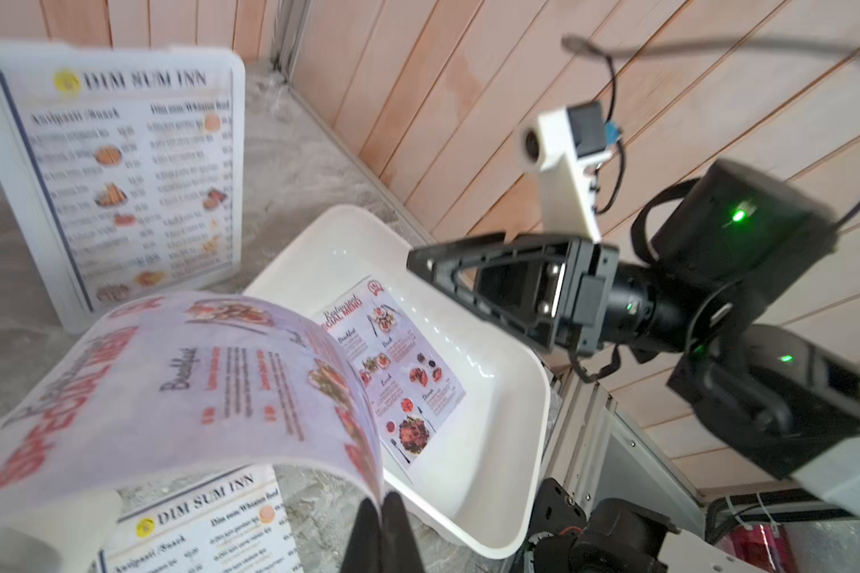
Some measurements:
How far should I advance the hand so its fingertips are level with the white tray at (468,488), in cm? 24 cm
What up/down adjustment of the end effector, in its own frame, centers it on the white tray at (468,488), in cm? down by 30 cm
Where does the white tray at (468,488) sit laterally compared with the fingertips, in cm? right by 10 cm
